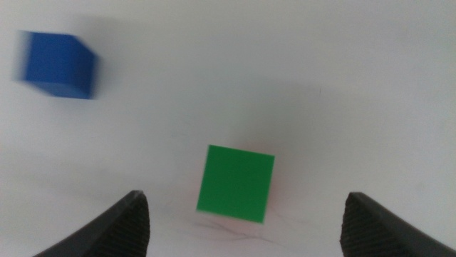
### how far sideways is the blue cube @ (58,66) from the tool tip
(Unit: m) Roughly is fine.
0.17 meters left, more or less.

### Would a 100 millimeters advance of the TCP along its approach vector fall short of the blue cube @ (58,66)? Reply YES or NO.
YES

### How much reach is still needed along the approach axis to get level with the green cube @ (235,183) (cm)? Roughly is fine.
About 11 centimeters along the axis.

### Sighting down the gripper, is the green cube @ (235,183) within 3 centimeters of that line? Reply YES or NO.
NO

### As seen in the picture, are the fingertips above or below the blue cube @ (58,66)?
The fingertips appear below the blue cube @ (58,66) in the picture.

